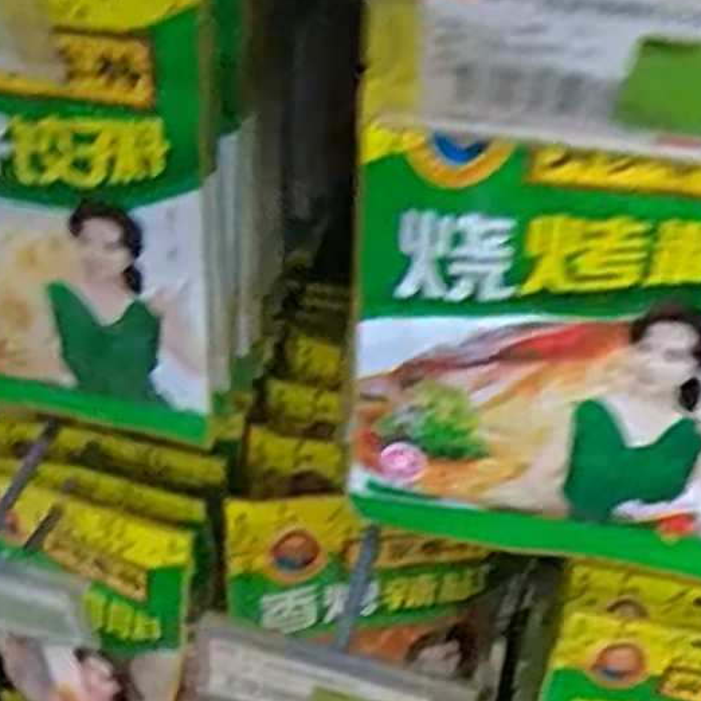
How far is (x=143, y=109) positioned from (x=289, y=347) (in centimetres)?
25.0

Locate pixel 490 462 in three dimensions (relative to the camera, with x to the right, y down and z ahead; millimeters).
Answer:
(44, 35, 333)

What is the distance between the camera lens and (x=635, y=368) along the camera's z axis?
1.020ft

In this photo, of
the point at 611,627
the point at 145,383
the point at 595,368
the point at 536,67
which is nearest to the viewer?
the point at 536,67

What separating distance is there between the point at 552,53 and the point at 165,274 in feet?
0.535

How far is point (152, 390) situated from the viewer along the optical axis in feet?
1.206

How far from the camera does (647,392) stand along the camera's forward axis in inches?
12.33

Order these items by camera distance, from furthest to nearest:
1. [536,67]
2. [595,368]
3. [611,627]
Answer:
[611,627]
[595,368]
[536,67]

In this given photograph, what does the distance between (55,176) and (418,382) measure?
0.126 metres

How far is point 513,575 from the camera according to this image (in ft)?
1.701

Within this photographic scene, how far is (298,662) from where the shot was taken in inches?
14.57

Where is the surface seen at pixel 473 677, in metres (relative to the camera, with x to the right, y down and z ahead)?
(0.067, 0.180, 0.577)

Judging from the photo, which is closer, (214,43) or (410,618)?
(214,43)

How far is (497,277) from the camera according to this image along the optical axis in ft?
0.980

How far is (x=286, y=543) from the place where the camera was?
0.480 metres

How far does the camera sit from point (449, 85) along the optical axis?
218 mm

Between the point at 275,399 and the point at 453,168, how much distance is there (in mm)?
256

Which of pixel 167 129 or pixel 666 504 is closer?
pixel 167 129

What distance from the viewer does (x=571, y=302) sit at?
11.91 inches

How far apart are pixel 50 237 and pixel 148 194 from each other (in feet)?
0.126

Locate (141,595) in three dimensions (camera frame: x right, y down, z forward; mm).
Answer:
(-94, 111, 465)

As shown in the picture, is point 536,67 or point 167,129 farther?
point 167,129

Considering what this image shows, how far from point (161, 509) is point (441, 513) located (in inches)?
6.03
